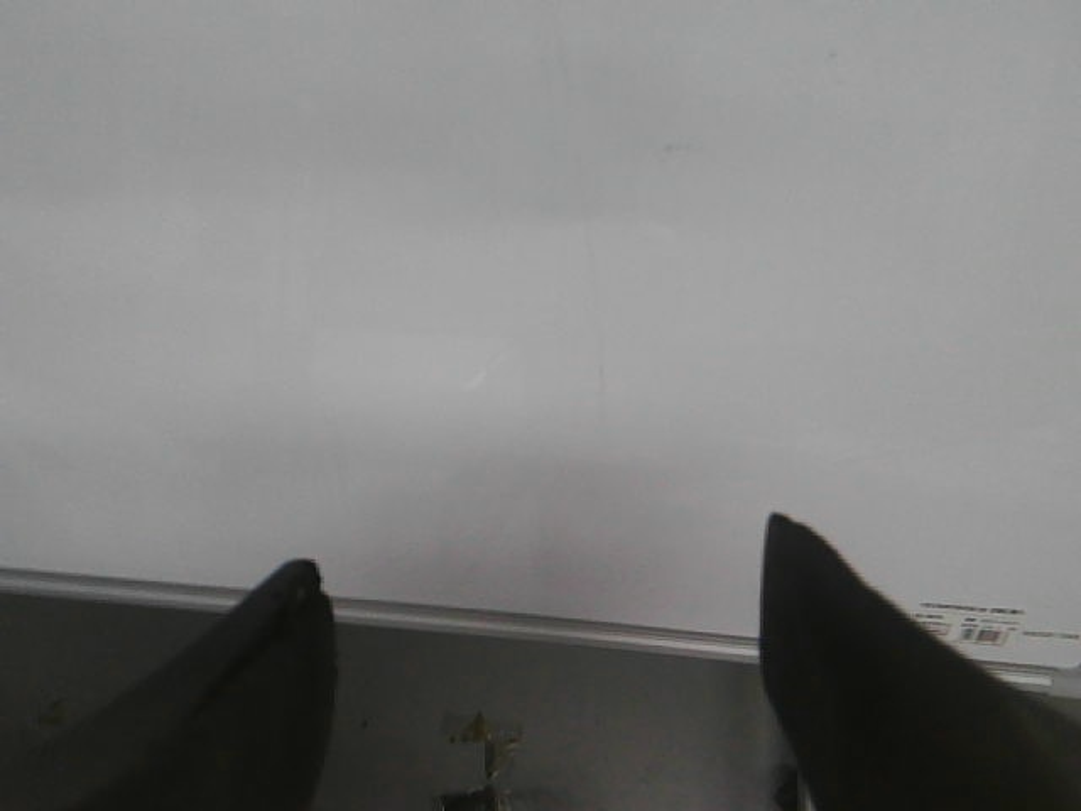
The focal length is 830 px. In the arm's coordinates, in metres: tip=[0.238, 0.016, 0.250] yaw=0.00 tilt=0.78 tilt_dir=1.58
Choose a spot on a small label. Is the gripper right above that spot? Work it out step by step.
Small label: pixel (980, 627)
Where the gripper would land: (567, 742)
Gap right in the image ≈ 0.193 m
Gap up in the image ≈ 0.035 m
Image right, in the arm's axes = (cos(yaw), sin(yaw)) = (cos(0.00), sin(0.00)) = (1.000, 0.000)
Image up, in the arm's axes = (-sin(yaw), cos(yaw)) = (0.000, 1.000)
Move = gap right * image right + gap up * image up = 0.193 * (1.000, 0.000) + 0.035 * (0.000, 1.000) = (0.193, 0.035) m
Target = tip + move = (0.238, 0.016) + (0.193, 0.035) = (0.431, 0.051) m
Length of the move = sqrt(0.193^2 + 0.035^2) = 0.196 m
Lined up (within 0.02 m)? 0.196 >= 0.02, so no
